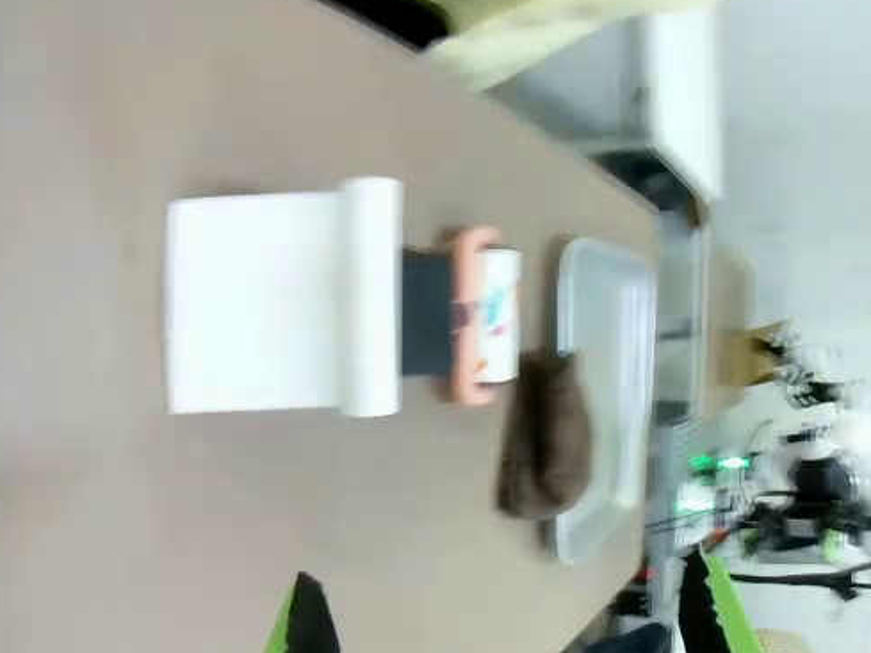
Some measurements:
What's the depth to the table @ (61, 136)? Report lengths in cm. No need to be exact. Don't use digits.
=> Twenty-two centimetres.
Estimate how far from the lens the cloth is. Report lengths in cm. No need to be exact. Don't use digits.
=> Sixty-one centimetres.
What is the maximum extent of the cloth? Report lengths in cm. No need to be exact. Don't use digits.
=> Sixteen centimetres.
